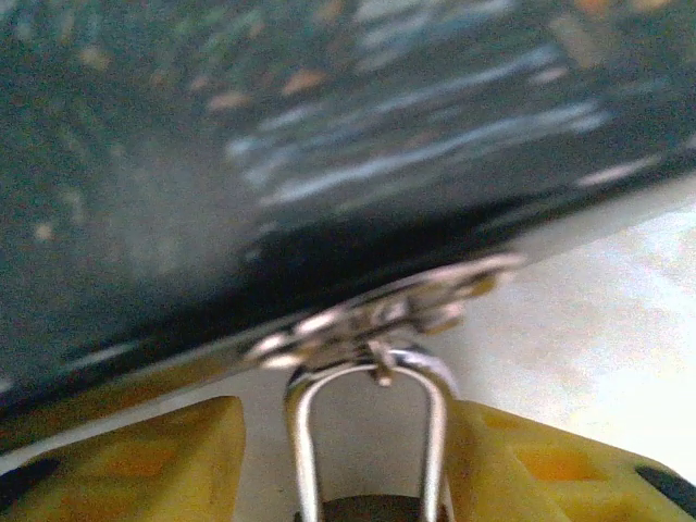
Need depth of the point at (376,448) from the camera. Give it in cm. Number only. 10.4
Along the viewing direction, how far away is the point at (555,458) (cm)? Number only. 7.2
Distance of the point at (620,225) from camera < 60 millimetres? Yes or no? no
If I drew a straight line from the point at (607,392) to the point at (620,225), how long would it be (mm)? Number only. 44
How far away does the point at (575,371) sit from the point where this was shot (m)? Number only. 0.110
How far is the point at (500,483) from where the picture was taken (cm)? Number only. 6.3
